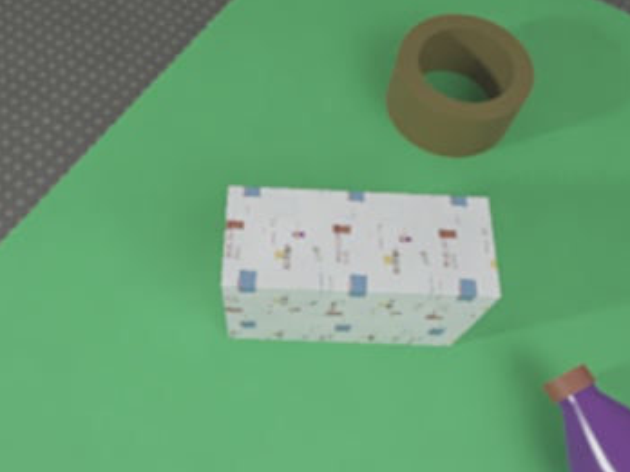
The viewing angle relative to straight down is 28°.
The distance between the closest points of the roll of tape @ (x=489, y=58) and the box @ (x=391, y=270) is 9.8 cm.
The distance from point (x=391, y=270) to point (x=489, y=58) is 25.9 cm.
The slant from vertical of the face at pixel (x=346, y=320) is 0°.
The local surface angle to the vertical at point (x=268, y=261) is 90°.
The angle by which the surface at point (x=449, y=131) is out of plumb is 0°.
